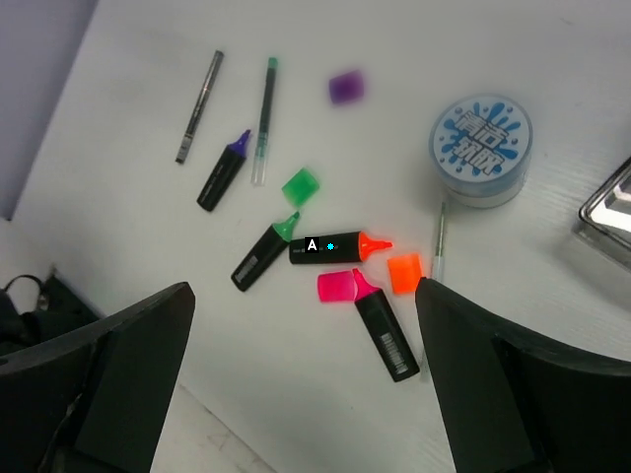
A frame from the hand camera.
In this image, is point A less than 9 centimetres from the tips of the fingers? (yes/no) No
